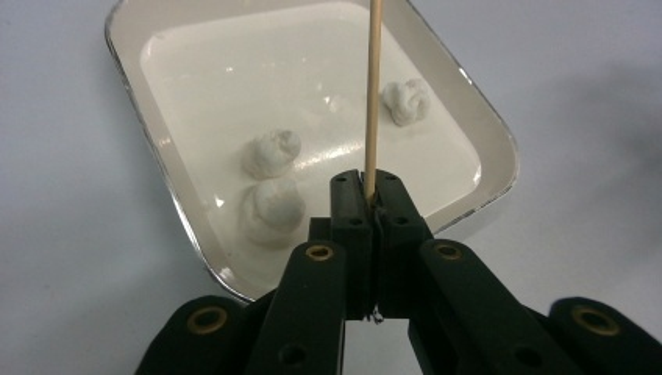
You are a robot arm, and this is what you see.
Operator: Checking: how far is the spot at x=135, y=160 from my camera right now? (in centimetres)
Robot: about 13.3 cm
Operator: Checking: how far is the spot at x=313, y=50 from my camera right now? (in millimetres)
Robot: about 178 mm
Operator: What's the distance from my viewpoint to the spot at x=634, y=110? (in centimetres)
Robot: about 23.1 cm
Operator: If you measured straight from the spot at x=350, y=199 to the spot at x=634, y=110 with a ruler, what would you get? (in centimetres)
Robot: about 25.3 cm
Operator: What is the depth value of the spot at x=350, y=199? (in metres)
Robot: about 0.091 m
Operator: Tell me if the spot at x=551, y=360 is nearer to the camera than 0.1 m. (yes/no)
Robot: yes
